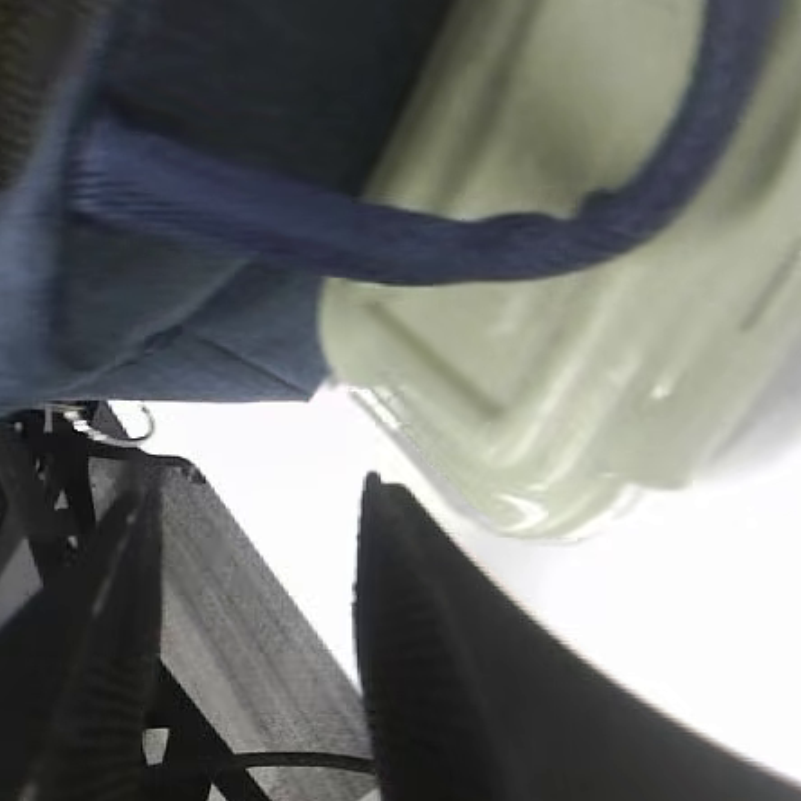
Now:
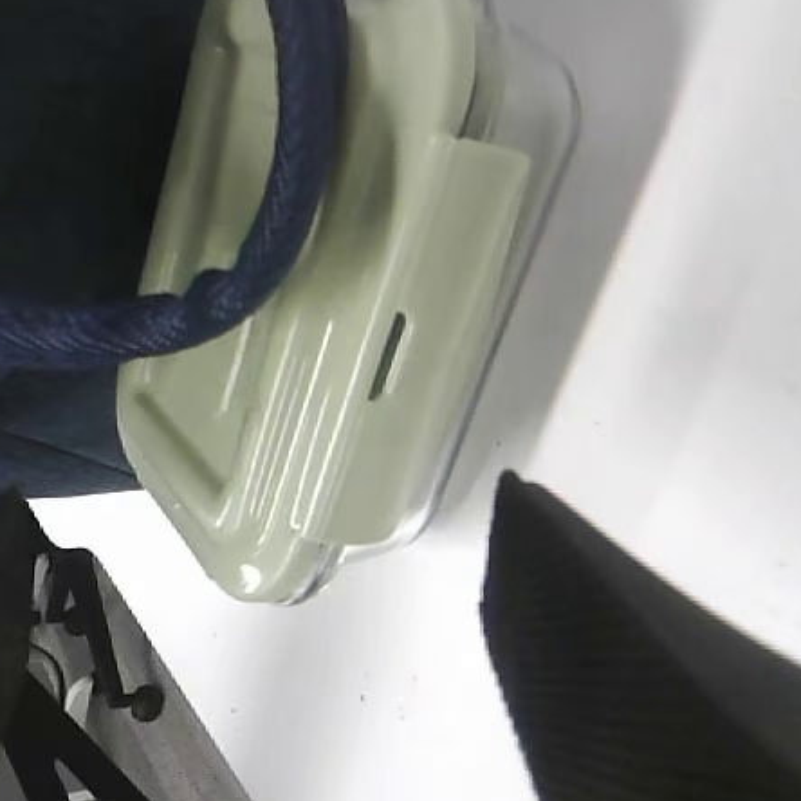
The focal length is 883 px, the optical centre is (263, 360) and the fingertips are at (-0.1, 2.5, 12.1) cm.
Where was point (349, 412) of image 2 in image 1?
[713, 339]
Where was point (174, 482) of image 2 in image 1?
[422, 402]
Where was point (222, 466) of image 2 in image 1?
[501, 391]
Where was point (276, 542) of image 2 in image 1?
[575, 478]
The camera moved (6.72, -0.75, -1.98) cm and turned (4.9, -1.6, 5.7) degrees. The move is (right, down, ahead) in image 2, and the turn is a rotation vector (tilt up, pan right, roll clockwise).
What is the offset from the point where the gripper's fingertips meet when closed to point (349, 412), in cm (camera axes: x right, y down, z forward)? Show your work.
Match in image 1: (713, 339)
Lens distortion: small
With the camera's turn undone = (713, 339) rotated by (-4.9, 1.6, -5.7) degrees = (744, 368)
Shift in x = 744 - 349 = 395 px
Pixels from centre = 744 - 263 = 481 px
Depth = (focal length × move right - pixels from centre × move ahead) / shift = (883 × 6.72 - 481 × (-1.98)) / 395 = (5933.76 - (-952.38)) / 395 = 6886.14 / 395 = 17.4 cm
Right of the camera = (x - centre x) × depth / focal length = (349 - 263) × 17.4 / 883 = 1.7 cm
Down from the camera = (y - centre y) × depth / focal length = (412 - 360) × 17.4 / 883 = 1.0 cm
Offset = (right, down, depth) - fingertips = (1.7, 1.0, 17.4) - (-0.1, 2.5, 12.1) = (1.8, -1.5, 5.3) cm
Between the fingers? no
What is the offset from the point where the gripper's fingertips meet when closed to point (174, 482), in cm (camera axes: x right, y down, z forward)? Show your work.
Match in image 1: (422, 402)
Lens distortion: small
With the camera's turn undone = (422, 402) rotated by (-4.9, 1.6, -5.7) degrees = (456, 461)
Shift in x = 456 - 174 = 282 px
Pixels from centre = 456 - 263 = 193 px
Depth = (focal length × move right - pixels from centre × move ahead) / shift = (883 × 6.72 - 193 × (-1.98)) / 282 = (5933.76 - (-382.14)) / 282 = 6315.9 / 282 = 22.4 cm
Right of the camera = (x - centre x) × depth / focal length = (174 - 263) × 22.4 / 883 = -2.3 cm
Down from the camera = (y - centre y) × depth / focal length = (482 - 360) × 22.4 / 883 = 3.1 cm
Offset = (right, down, depth) - fingertips = (-2.3, 3.1, 22.4) - (-0.1, 2.5, 12.1) = (-2.2, 0.6, 10.3) cm
Between the fingers? no
